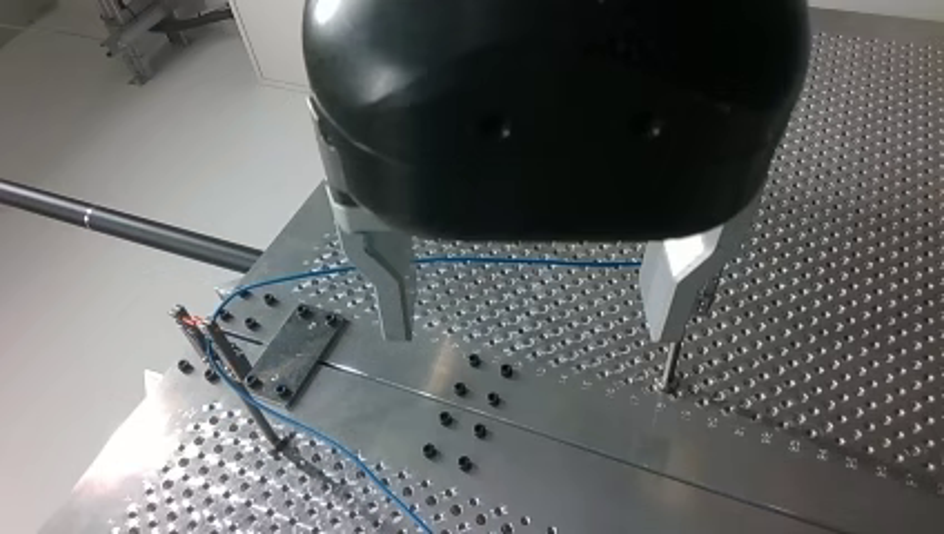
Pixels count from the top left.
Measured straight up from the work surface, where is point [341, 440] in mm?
Its height is 0mm.
